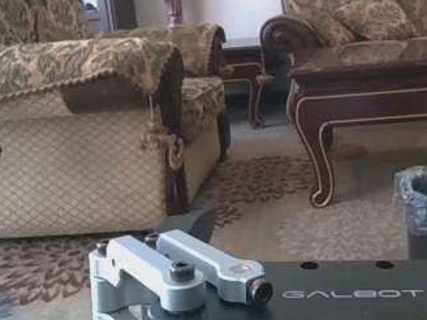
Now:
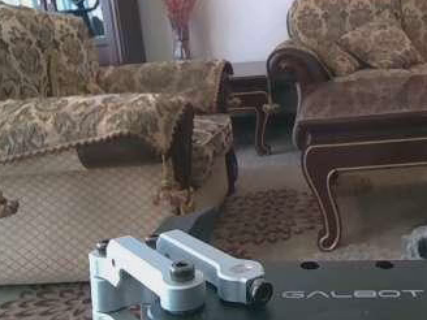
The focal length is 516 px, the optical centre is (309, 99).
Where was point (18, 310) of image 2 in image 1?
[2, 262]
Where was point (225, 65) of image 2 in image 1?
[218, 30]
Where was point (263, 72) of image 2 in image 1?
[257, 43]
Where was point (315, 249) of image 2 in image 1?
[308, 205]
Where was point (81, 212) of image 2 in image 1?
[67, 161]
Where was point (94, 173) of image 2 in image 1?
[79, 120]
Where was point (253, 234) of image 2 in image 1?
[244, 194]
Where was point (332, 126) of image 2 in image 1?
[324, 77]
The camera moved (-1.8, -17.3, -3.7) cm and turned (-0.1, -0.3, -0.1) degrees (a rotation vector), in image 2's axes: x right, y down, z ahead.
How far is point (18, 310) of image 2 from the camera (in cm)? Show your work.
In image 1: (2, 262)
Lens distortion: small
With the camera's turn undone = (2, 262) rotated by (0.1, 0.3, 0.1) degrees = (6, 260)
Disparity in y = 260 − 310 = -50 px
Pixels from centre = 260 − 99 = 161 px
Depth = (focal length × move down − pixels from centre × move ahead) ÷ disparity = (516 × (-17.3) − 161 × (-3.7)) ÷ (-50) = (-8926.8 − (-595.7)) ÷ (-50) = -8331.1 ÷ (-50) = 166.6 cm
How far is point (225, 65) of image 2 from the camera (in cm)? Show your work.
In image 1: (218, 30)
Lens distortion: small
With the camera's turn undone = (218, 30) rotated by (0.1, 0.3, 0.1) degrees = (221, 29)
Disparity in y = 29 − 65 = -36 px
Pixels from centre = 29 − 99 = -70 px
Depth = (focal length × move down − pixels from centre × move ahead) ÷ disparity = (516 × (-17.3) − (-70) × (-3.7)) ÷ (-36) = (-8926.8 − 259) ÷ (-36) = -9185.8 ÷ (-36) = 255.2 cm
